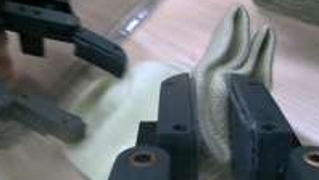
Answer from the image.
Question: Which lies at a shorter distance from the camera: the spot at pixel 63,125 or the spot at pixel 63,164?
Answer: The spot at pixel 63,125

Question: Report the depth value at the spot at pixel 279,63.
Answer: 18.7 cm

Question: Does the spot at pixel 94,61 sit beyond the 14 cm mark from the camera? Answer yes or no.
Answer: Yes

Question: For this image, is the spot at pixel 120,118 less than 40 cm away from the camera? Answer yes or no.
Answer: Yes

